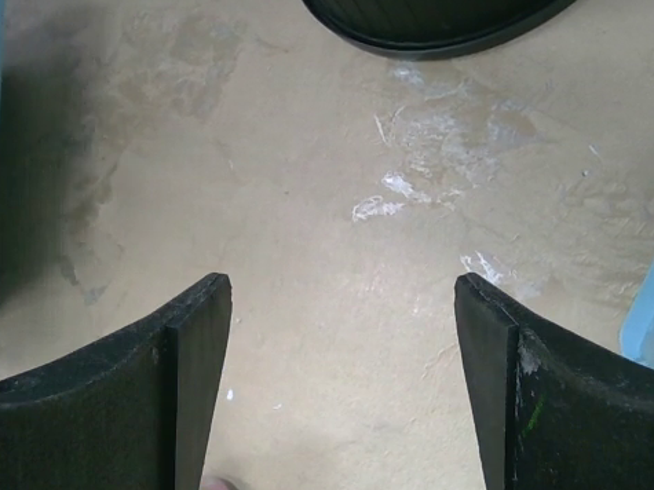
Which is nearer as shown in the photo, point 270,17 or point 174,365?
point 174,365

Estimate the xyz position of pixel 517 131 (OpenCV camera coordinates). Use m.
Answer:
(0.105, -0.063, 0.292)

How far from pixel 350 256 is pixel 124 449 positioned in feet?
0.831

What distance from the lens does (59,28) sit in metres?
0.513

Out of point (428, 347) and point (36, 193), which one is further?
point (36, 193)

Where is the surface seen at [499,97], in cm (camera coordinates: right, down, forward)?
(9.8, -8.4, 30.0)

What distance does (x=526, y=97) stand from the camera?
292mm

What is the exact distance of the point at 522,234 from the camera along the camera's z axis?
0.929 ft

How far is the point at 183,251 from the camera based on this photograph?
395 mm

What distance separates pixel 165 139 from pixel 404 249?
0.218 metres

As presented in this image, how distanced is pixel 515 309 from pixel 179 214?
0.327 metres

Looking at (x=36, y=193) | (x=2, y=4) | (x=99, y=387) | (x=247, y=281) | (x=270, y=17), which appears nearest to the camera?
(x=99, y=387)

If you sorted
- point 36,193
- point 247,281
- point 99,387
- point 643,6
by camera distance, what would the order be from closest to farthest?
point 99,387
point 643,6
point 247,281
point 36,193

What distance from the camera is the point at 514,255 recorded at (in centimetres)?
28.4

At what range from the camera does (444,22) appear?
291 mm

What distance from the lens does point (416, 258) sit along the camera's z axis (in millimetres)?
310

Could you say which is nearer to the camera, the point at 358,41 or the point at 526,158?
the point at 526,158

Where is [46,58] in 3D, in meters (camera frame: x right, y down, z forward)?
(-0.268, -0.178, 0.515)

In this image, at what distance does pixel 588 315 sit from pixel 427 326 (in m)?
0.083

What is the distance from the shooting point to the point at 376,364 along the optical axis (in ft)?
1.024

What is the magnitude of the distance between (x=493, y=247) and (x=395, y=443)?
121 mm

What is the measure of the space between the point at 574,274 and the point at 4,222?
19.12 inches

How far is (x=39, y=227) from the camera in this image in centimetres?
47.9
